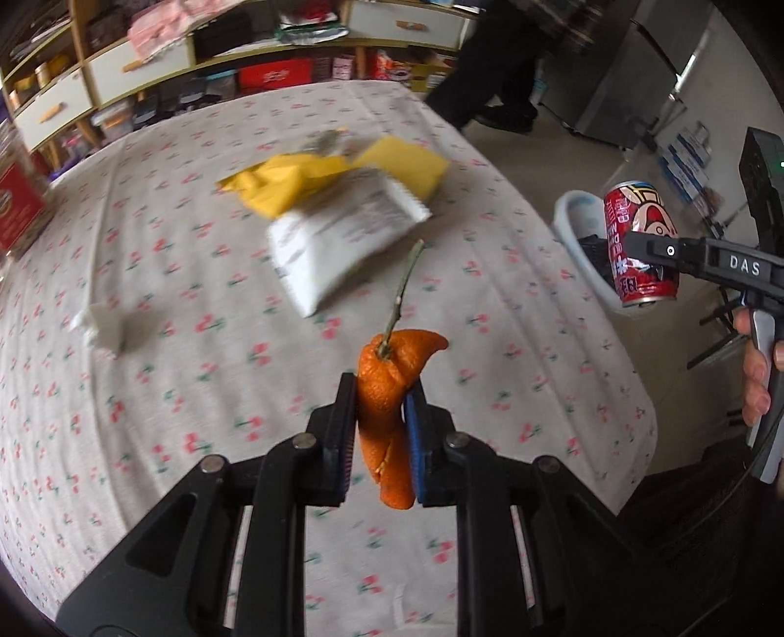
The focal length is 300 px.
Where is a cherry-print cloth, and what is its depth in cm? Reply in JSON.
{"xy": [219, 368], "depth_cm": 16.0}
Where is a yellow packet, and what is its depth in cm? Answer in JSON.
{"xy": [270, 186], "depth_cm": 16.8}
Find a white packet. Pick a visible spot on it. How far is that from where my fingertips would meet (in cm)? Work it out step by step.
Where the fingertips would meet: pixel (378, 387), depth ~ 13.1 cm
White packet: pixel (366, 211), depth ~ 17.7 cm
Ahead = object depth - fingertip depth = 17.7 - 13.1 = 4.6 cm
Right of the fingertips ~ -0.8 cm
Down from the fingertips ~ -9.4 cm
Total distance = sqrt(ahead**2 + right**2 + down**2) = sqrt(4.6**2 + (-0.8)**2 + (-9.4)**2) = 10.5 cm
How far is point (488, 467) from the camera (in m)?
0.06
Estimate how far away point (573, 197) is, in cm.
31.6
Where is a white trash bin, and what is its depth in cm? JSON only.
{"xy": [578, 208], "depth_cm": 34.5}
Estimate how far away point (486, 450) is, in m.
0.07
